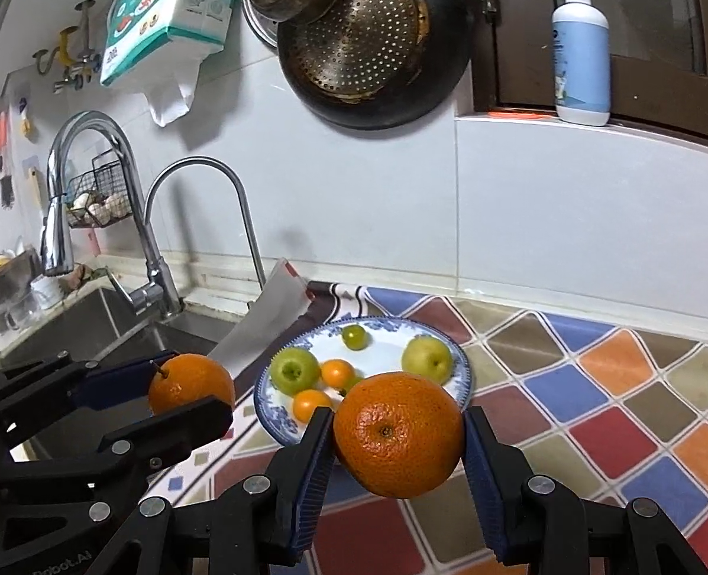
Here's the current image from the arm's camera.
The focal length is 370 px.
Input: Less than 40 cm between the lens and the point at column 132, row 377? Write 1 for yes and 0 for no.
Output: 1
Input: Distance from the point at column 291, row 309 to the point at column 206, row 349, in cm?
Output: Approx. 15 cm.
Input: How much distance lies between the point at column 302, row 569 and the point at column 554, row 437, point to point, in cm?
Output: Approx. 23 cm.
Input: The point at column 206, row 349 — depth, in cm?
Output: Approx. 50 cm.
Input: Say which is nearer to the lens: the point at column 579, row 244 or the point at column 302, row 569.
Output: The point at column 302, row 569.
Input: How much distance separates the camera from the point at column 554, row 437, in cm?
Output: Approx. 26 cm.
